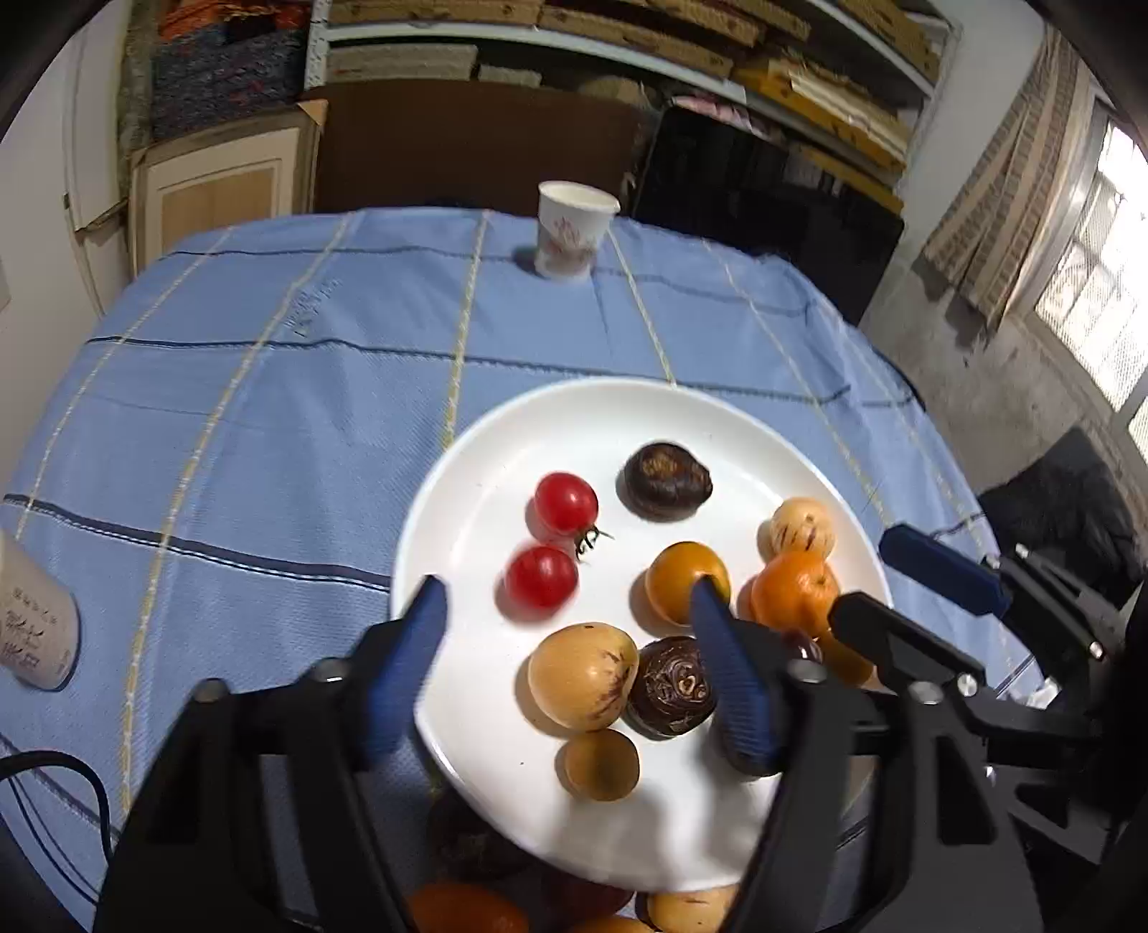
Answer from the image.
If the red tomato near 544,575 and the paper cup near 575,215 were each packed in a box cut exactly to size, which box would the red tomato near 544,575 go into, the smaller box or the bigger box?
the smaller box

Which of the paper cup or the red tomato near 544,575 would leave more free room in a box after being packed?
the red tomato

